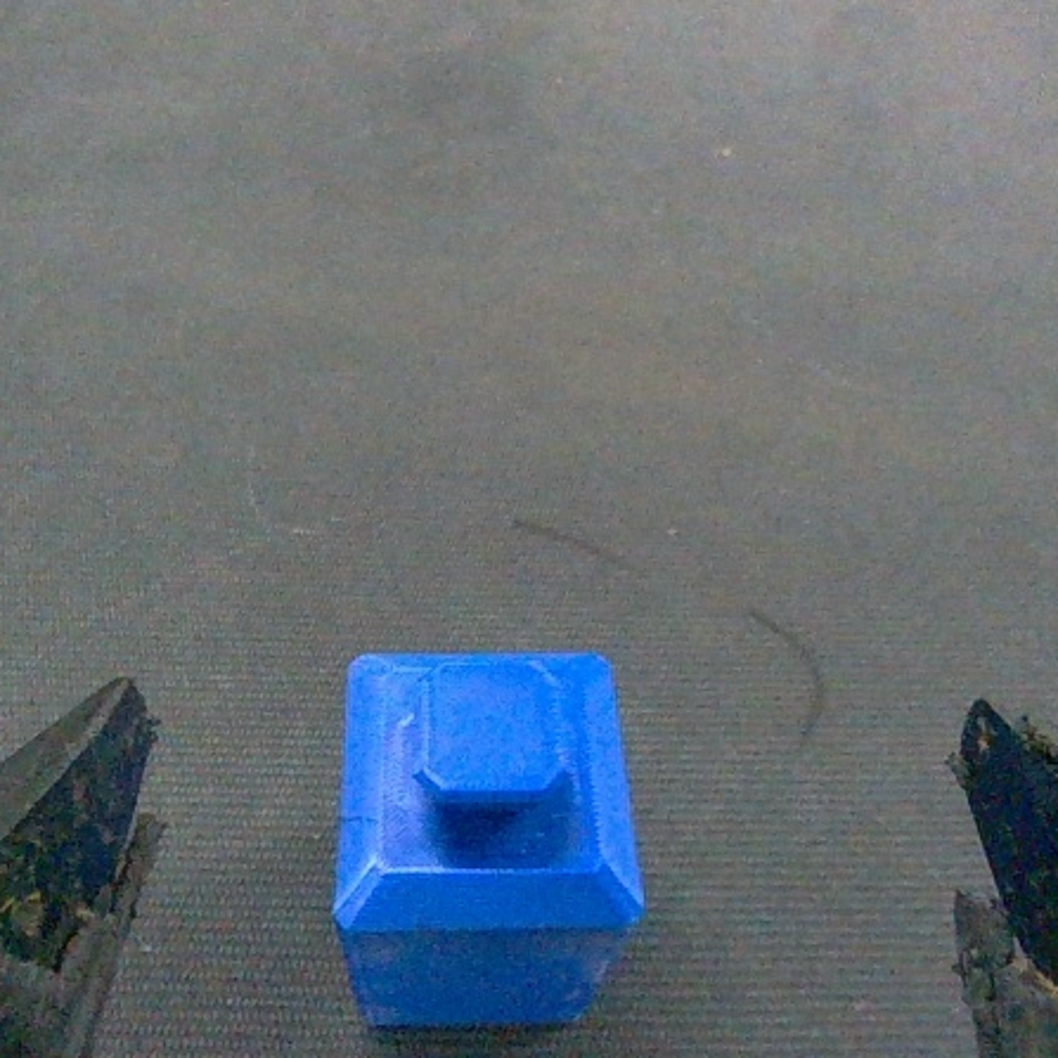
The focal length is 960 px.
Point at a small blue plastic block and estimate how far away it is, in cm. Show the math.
Position in the image: (488, 898)
Opposite edges: (343, 842), (634, 837)
Apparent size = √((634 − 343)² + (842 − 837)²) = 291 px
Physical size ≈ 4.2 cm
Distance = focal length × physical size ÷ apparent size = 960 × 4.2 ÷ 291 = 13.9 cm
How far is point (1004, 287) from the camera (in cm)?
37.0
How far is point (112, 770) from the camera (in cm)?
9.2
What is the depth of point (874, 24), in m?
0.54
